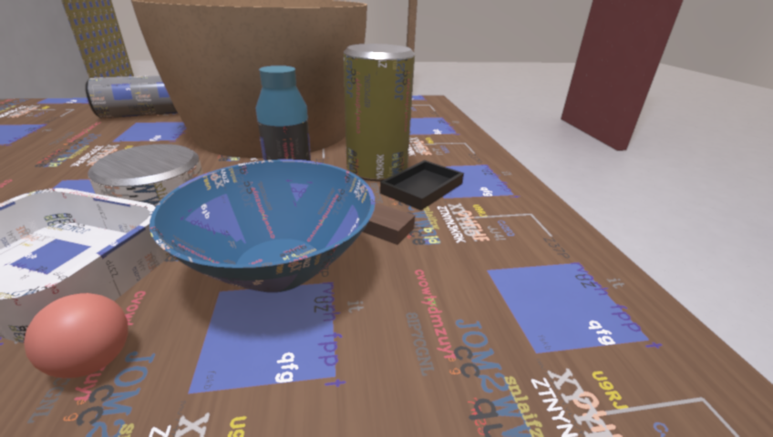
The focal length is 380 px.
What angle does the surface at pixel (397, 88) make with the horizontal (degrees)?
90
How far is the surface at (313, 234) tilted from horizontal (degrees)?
47
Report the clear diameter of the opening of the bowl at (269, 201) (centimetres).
12.6
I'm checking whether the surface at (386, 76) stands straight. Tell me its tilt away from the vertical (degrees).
0
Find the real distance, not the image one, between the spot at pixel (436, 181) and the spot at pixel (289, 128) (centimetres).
15.1
